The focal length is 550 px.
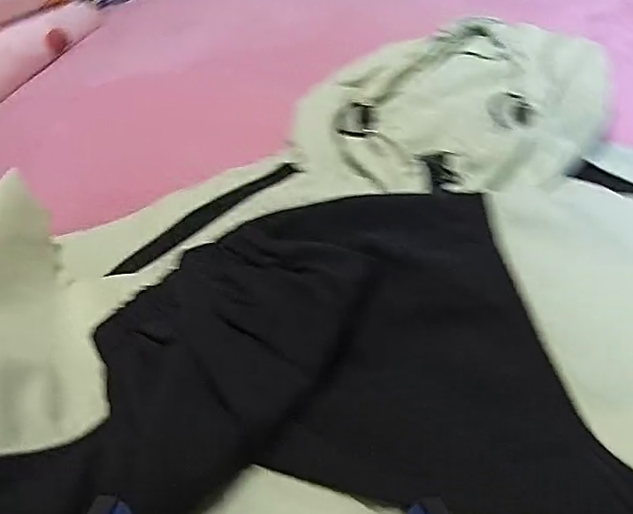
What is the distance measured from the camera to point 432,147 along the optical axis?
36.7 cm

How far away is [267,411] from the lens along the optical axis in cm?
22.4

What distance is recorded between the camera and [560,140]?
32.7 centimetres

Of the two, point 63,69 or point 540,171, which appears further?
point 63,69

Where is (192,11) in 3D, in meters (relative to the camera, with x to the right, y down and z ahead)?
(-0.244, -0.531, 1.038)

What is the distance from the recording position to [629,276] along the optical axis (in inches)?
9.66

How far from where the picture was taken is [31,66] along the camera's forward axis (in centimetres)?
102.2

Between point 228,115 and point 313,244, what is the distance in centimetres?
30.0

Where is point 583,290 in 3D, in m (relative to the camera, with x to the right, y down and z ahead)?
(0.132, 0.011, 0.244)

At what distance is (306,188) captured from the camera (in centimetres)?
34.4

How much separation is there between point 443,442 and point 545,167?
20.3 cm

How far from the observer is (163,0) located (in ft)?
4.130

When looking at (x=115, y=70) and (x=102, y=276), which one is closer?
(x=102, y=276)

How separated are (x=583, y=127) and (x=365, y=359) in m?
0.228

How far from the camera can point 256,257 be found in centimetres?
29.7

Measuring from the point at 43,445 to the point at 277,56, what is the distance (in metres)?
0.565

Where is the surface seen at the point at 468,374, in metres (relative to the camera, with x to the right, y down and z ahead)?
(0.065, 0.048, 0.220)

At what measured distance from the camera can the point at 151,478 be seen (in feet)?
0.643

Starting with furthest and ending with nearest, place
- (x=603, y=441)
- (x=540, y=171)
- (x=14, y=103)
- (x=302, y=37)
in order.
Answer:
1. (x=14, y=103)
2. (x=302, y=37)
3. (x=540, y=171)
4. (x=603, y=441)

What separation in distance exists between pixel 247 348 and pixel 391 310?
0.232 ft

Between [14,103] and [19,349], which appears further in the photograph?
[14,103]

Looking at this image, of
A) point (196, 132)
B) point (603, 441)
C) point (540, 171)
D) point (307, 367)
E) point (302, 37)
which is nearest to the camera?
point (603, 441)

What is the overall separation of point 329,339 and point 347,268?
42 mm
